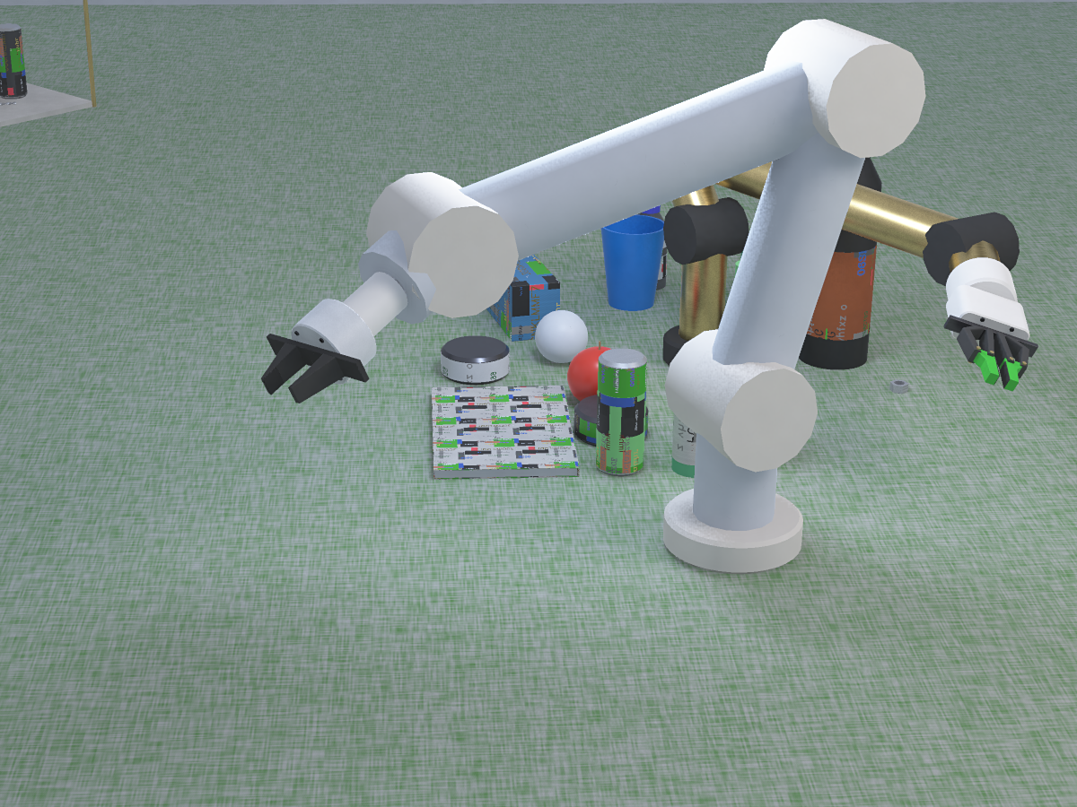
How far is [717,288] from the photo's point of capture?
2.32 metres

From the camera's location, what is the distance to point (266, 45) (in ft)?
13.24

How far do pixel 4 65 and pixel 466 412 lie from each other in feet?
5.68

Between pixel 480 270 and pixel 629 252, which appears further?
pixel 629 252

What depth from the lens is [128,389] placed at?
227.7 cm

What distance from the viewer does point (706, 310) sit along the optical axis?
91.51 inches

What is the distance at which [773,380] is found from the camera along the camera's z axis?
1793 mm

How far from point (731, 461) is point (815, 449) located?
344 mm

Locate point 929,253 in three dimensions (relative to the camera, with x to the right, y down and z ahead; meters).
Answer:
(0.439, -0.169, 2.107)

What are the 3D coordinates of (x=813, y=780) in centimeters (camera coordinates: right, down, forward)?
(22.5, 30.9, 153.5)

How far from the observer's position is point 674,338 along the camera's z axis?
235.6 centimetres

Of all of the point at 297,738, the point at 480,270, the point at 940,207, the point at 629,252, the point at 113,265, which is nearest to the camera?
the point at 297,738

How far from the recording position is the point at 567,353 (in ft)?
7.67

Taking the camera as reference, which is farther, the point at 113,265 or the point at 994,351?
the point at 113,265

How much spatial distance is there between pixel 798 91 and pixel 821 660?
20.60 inches

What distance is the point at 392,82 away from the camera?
3.74m

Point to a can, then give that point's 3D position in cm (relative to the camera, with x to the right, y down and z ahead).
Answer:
(621, 412), at (9.0, 0.9, 202.9)

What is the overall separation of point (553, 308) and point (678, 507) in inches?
22.81
